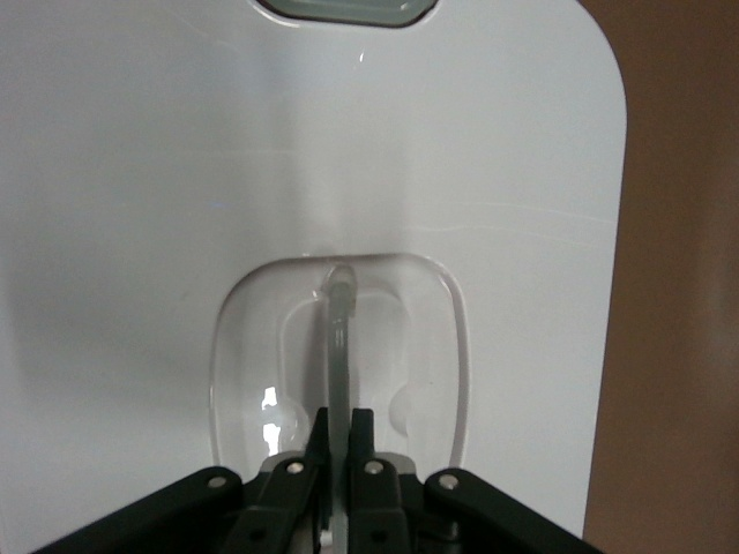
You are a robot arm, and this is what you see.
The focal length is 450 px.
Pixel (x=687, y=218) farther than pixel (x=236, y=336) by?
21.9 cm
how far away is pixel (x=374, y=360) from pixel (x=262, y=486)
6.7 cm
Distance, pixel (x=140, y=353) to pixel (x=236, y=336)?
3.2 cm
